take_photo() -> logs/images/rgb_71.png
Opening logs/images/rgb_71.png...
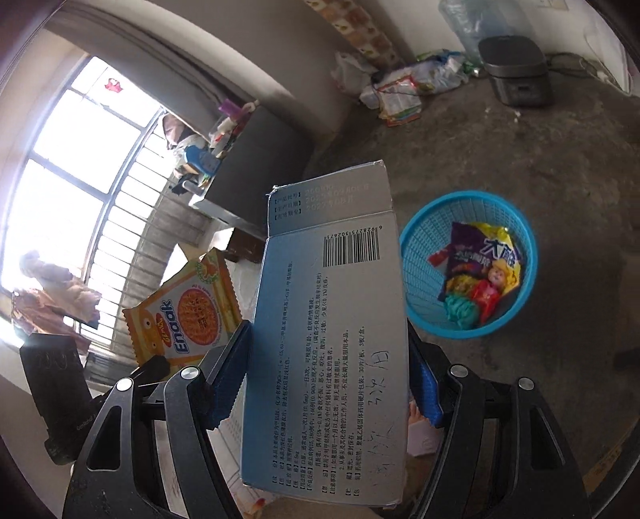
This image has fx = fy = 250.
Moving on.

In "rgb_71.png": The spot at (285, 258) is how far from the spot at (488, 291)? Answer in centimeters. 42.6 cm.
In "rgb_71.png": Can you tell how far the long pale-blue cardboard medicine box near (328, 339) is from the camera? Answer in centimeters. 8.9 cm.
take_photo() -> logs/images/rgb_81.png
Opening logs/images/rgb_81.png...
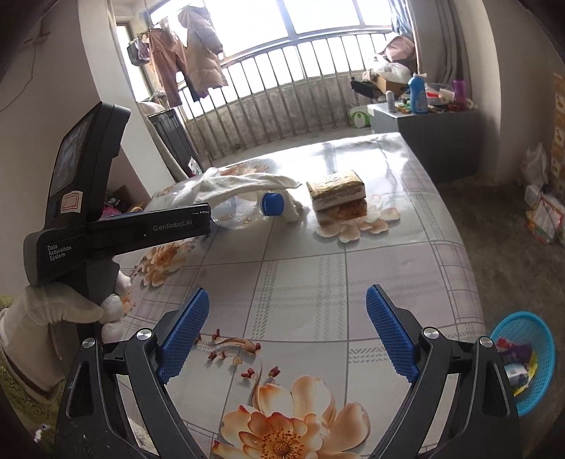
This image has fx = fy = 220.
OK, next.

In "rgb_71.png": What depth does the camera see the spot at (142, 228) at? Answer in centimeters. 181.2 cm.
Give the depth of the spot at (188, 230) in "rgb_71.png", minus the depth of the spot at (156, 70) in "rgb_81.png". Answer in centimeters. 90.3 cm.
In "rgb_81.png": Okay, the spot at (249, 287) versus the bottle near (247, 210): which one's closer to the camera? The spot at (249, 287).
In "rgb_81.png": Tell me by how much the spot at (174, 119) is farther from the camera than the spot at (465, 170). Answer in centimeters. 60.3 cm.
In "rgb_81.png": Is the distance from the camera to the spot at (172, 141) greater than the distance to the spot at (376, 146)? Yes.
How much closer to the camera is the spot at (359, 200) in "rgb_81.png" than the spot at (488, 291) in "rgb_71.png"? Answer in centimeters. 9.7 cm.
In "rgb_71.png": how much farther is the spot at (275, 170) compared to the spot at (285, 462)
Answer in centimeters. 105.6 cm.
